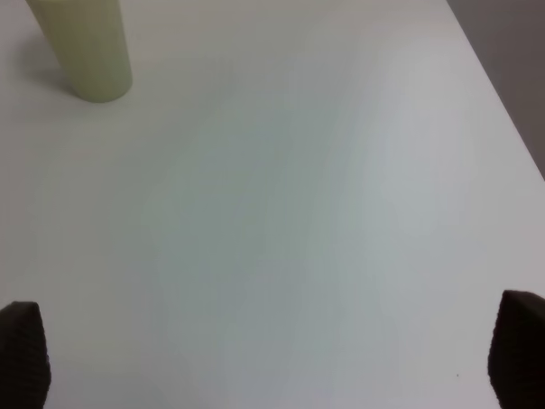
I need to center on the pale green cup at pixel (80, 43). Shift left or right? Answer in a sentence.
From the hand's current position, the pale green cup at pixel (80, 43) is to the left.
